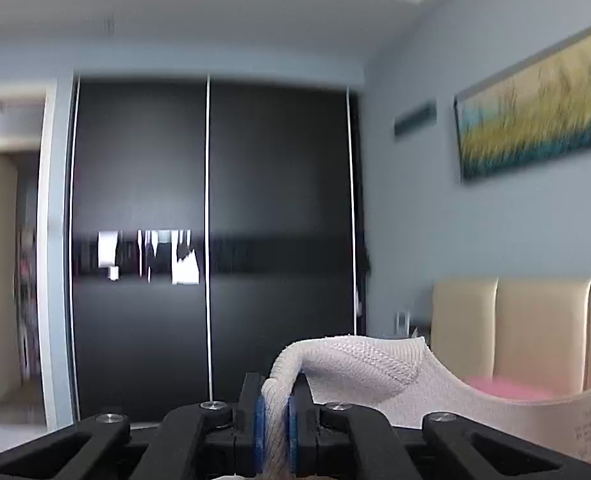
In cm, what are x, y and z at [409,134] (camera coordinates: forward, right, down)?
(246.7, 61.0, -56.4)

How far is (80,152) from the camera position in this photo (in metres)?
2.472

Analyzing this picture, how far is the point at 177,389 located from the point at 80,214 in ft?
3.697

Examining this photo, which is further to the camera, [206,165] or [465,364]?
[206,165]

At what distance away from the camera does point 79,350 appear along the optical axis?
2412 millimetres

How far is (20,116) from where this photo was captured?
312.3 cm

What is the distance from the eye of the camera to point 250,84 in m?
2.789

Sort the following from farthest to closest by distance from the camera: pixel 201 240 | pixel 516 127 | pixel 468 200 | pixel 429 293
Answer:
pixel 201 240
pixel 429 293
pixel 468 200
pixel 516 127

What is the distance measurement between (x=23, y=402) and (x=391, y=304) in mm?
2988

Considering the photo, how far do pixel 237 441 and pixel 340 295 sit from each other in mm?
2841

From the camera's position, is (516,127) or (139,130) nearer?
(516,127)

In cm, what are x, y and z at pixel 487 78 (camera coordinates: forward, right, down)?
(183.7, 81.3, -69.2)

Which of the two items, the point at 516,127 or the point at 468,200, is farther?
the point at 468,200

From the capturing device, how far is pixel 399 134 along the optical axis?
255.8 centimetres

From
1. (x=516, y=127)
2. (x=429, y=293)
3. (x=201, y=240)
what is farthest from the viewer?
(x=201, y=240)

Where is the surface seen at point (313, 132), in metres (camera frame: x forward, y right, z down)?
(2.905, 0.114, -0.660)

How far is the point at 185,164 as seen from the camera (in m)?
2.652

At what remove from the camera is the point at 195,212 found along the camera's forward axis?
266.0cm

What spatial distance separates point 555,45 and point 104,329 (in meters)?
2.540

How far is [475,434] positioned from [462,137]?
211.7cm

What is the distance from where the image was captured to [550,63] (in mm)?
1481

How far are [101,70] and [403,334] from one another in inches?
88.82

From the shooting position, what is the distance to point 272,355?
273.1 centimetres
